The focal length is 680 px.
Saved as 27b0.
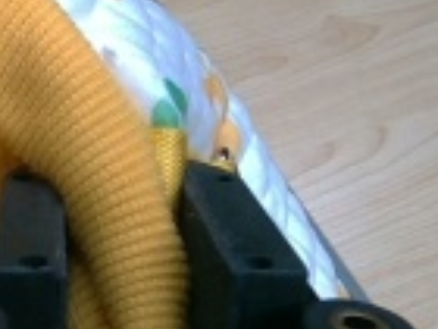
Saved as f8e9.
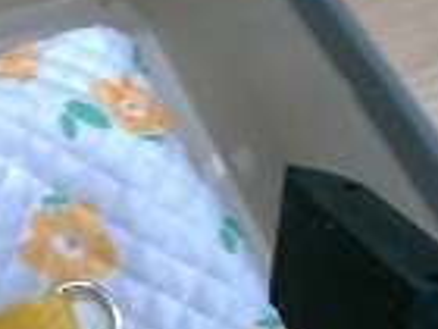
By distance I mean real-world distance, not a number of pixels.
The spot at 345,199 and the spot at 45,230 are 5in apart.
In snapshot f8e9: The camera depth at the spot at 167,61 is 11in.
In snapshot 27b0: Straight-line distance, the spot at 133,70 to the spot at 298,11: 13in.
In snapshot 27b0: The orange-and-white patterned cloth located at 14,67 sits 3in from the camera.
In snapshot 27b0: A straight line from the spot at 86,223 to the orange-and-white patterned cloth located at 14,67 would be 1in long.
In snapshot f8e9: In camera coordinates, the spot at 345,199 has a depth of 4in.
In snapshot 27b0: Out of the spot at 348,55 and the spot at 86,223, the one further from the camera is the spot at 348,55.
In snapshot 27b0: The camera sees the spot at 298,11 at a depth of 16in.
